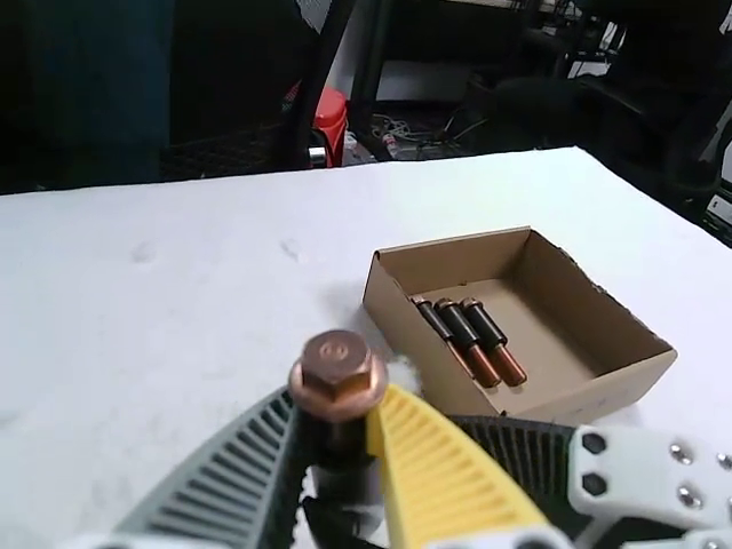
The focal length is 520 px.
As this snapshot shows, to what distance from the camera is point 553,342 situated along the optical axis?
1.284ft

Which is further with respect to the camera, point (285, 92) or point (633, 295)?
point (285, 92)

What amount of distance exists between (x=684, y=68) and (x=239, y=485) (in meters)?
1.582

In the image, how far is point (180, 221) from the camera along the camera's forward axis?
42.6cm

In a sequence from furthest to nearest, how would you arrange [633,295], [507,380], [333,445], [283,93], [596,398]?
[283,93] > [633,295] > [507,380] > [596,398] > [333,445]

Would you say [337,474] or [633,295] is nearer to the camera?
[337,474]

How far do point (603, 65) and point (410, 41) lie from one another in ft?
2.372

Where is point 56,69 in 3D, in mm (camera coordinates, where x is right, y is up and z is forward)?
(-258, 170, 427)

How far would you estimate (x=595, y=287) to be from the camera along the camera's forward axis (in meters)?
0.382

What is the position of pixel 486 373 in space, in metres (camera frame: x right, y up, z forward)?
(0.079, -0.066, 0.345)

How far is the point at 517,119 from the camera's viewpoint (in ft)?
6.011

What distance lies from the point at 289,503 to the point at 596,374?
337 mm

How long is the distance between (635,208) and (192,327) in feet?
1.667

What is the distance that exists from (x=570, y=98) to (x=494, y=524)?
1774mm

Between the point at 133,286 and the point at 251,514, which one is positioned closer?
the point at 251,514

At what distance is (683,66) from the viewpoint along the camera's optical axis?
131.0 cm

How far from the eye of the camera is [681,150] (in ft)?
4.563

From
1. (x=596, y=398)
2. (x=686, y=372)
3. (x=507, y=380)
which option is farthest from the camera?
(x=686, y=372)

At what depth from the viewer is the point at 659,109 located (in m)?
1.393

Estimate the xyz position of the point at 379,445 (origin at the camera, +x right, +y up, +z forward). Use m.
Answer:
(0.002, -0.033, 0.101)

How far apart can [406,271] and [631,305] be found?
8.40 inches

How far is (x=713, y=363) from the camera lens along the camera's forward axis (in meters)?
0.408

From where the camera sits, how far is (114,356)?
0.312 metres
